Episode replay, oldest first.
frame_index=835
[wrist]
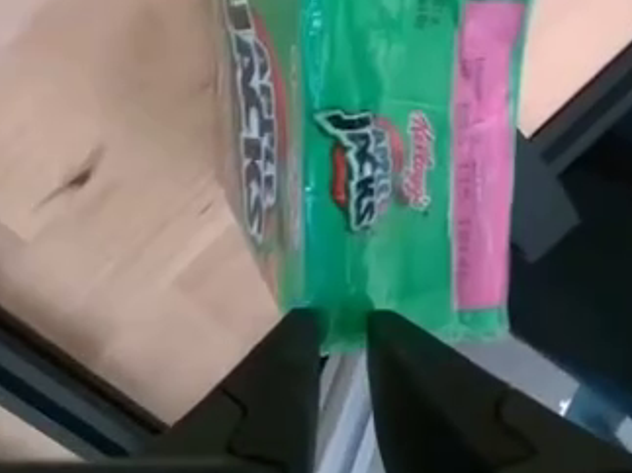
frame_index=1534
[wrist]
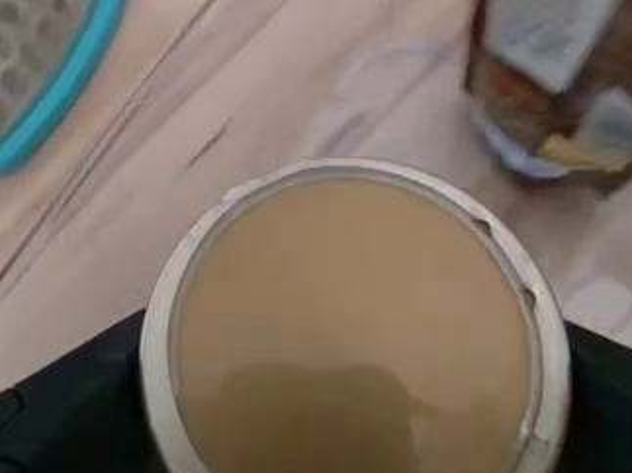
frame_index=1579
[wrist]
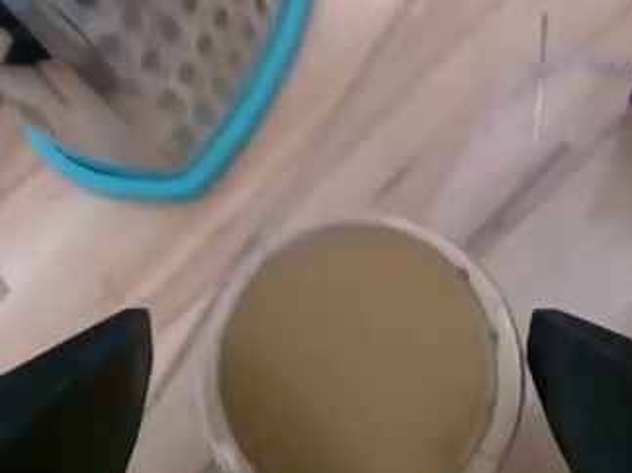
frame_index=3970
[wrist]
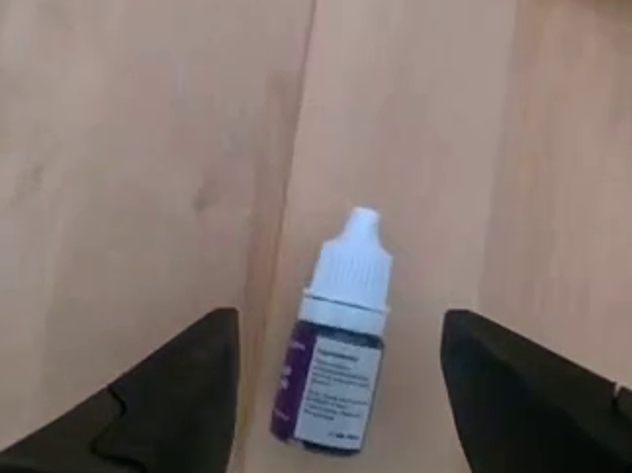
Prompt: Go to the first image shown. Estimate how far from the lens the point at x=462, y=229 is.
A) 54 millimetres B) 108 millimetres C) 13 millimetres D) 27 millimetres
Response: B)

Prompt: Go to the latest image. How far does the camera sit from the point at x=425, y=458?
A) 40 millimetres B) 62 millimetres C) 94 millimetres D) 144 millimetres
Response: D)

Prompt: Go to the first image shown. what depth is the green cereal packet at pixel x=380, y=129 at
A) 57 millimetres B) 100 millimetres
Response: B)

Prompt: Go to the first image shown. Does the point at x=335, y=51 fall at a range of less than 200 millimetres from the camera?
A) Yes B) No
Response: A)

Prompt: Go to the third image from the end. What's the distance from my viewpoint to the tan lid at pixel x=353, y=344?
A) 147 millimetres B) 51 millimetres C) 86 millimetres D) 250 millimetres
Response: C)

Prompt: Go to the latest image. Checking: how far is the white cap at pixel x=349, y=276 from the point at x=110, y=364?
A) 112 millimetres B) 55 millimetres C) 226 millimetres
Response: B)

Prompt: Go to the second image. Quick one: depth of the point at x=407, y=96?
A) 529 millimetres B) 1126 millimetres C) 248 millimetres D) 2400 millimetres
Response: C)

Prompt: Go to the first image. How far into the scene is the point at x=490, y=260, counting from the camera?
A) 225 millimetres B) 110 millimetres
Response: B)

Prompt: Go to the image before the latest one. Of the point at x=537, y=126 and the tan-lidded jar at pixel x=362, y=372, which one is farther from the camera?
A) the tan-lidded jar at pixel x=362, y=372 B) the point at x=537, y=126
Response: B)

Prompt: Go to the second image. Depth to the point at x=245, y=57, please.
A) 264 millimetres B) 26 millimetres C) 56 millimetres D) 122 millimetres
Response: A)

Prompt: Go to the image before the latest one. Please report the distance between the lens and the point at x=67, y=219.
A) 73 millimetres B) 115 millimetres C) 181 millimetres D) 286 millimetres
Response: D)

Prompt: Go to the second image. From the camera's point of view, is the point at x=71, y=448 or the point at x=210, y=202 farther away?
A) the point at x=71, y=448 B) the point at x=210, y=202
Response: B)

